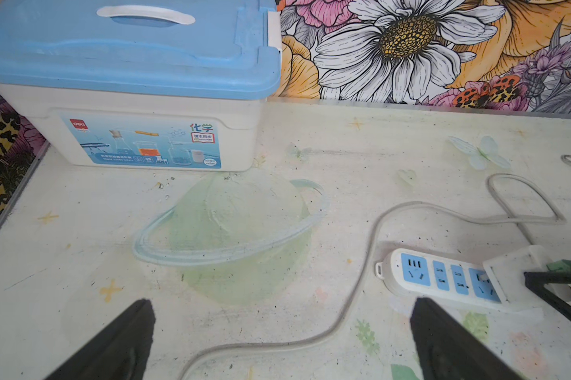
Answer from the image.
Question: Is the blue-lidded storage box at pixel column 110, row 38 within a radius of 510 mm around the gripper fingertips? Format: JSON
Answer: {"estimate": true}

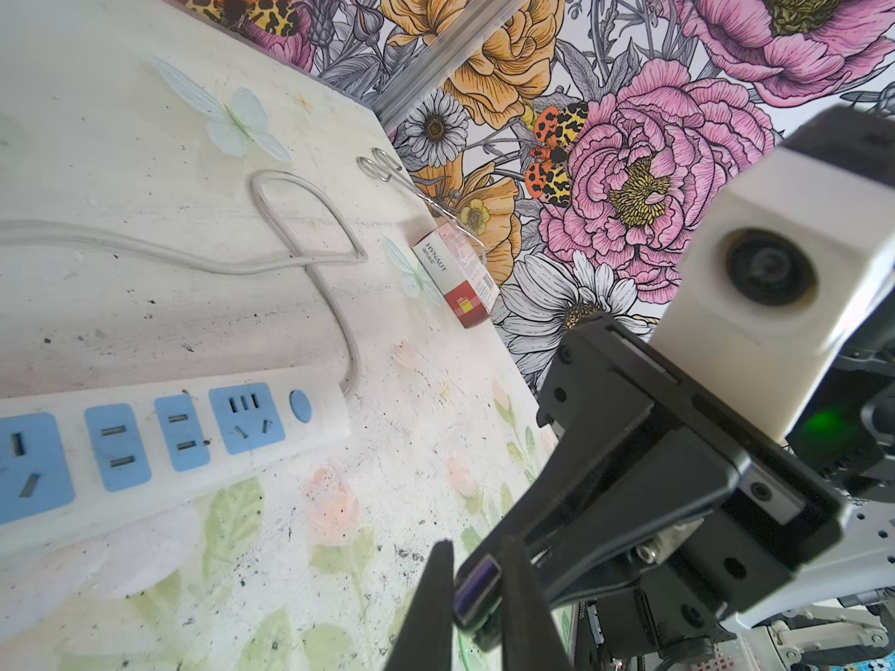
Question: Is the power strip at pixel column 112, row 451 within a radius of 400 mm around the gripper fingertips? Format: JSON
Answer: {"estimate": true}

